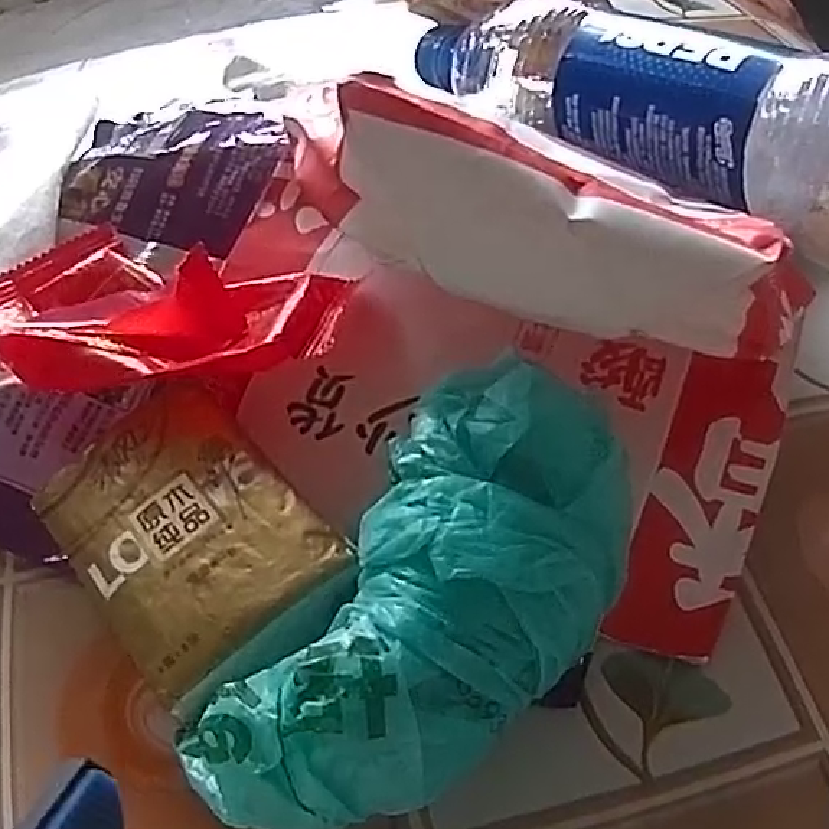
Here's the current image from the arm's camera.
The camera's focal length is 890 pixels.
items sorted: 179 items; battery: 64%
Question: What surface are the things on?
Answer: They are on a tile-patterned surface with leaf designs.

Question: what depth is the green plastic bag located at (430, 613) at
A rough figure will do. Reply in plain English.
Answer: I'd say 16 centimeters.

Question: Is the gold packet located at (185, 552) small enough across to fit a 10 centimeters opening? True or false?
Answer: True

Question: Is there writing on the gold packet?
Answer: Yes, the gold packet has writing on it.

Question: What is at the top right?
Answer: It is a clear plastic bottle with a blue cap and label.

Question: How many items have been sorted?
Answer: 179 items have been sorted.

